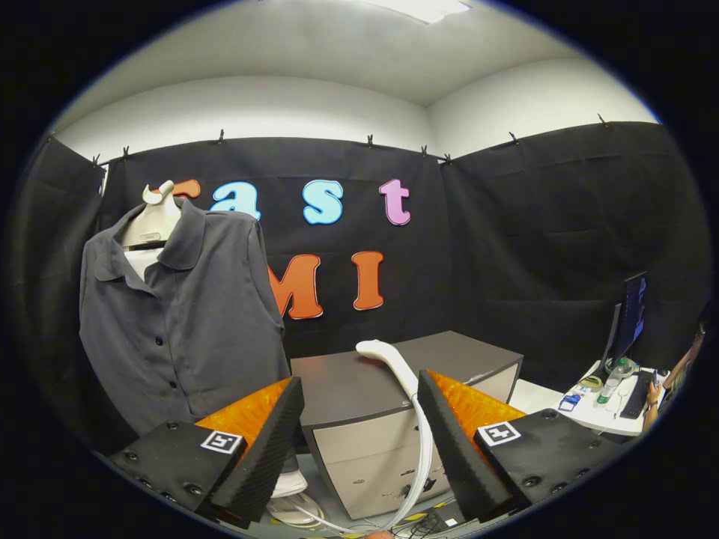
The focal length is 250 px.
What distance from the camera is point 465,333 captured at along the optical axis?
141.3 centimetres

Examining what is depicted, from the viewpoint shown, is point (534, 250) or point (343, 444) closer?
point (343, 444)

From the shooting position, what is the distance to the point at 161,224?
1.195ft

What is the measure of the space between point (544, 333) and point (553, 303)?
18.3 centimetres

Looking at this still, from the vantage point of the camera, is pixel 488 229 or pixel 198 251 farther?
pixel 488 229

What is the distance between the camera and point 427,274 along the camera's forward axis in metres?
1.446

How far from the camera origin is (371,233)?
4.249 ft

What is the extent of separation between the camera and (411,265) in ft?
4.597

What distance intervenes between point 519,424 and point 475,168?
1634 millimetres

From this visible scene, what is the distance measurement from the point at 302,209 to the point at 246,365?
91.6 cm

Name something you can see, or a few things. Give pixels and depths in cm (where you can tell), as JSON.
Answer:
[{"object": "monitor", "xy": [630, 314]}, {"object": "grey cabinet", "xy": [351, 388], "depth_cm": 47.1}, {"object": "dark grey collared shirt", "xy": [183, 314], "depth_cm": 36.0}, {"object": "white desk", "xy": [610, 408]}, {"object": "pale hanger form", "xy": [153, 221]}]

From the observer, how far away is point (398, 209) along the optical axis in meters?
1.374

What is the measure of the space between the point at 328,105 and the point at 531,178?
1621 mm

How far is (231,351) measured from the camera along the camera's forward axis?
0.387 m

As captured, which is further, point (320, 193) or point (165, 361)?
point (320, 193)

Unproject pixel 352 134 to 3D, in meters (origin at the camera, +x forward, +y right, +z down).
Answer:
(1.617, -0.053, -1.192)

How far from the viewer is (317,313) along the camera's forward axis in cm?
114.1

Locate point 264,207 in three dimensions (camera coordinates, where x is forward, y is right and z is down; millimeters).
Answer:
(1046, -437, -332)
